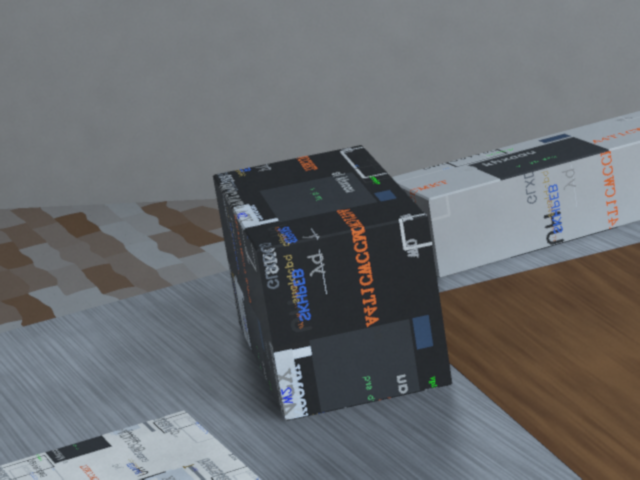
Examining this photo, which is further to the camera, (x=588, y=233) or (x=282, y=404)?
(x=588, y=233)

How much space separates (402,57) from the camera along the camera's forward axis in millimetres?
3495

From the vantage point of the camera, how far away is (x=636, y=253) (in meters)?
0.92

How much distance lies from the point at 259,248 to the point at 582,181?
8.87 inches

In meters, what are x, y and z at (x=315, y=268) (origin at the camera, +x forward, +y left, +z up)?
(0.780, 0.002, -0.011)

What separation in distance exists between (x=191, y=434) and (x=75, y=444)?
4.7 centimetres

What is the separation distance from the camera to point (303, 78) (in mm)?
3571

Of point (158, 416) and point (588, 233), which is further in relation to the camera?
point (588, 233)

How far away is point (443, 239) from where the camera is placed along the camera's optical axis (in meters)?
0.92

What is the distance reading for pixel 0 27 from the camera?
3742mm

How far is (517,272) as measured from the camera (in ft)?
3.02

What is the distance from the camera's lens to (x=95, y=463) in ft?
2.57

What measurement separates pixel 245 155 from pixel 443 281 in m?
2.75

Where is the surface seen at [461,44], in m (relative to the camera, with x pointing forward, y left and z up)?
(3.451, -0.239, 0.330)

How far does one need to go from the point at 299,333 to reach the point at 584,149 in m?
0.23

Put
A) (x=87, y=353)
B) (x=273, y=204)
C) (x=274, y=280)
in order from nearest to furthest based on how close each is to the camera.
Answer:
(x=274, y=280) → (x=273, y=204) → (x=87, y=353)

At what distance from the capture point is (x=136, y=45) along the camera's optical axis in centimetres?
366.0
